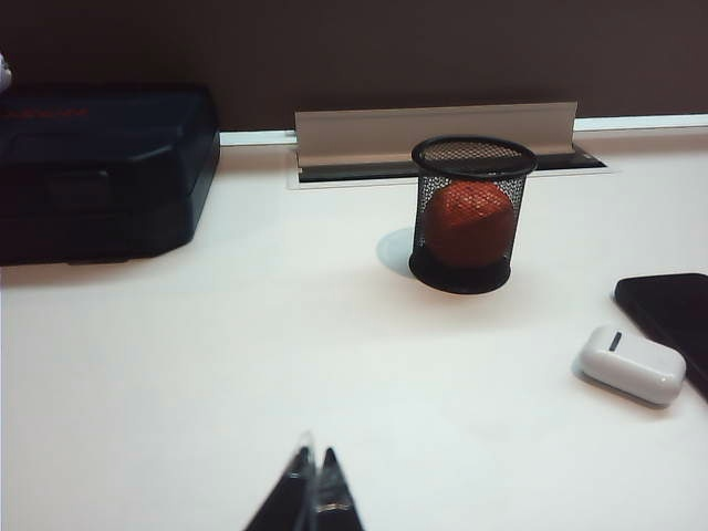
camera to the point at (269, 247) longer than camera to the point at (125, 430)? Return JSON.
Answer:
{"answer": true}
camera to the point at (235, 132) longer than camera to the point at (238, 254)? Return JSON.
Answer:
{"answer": true}
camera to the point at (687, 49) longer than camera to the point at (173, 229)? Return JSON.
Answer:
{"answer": true}
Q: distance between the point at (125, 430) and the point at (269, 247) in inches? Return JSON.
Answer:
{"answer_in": 8.3}
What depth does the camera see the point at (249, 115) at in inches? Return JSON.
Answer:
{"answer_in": 26.0}
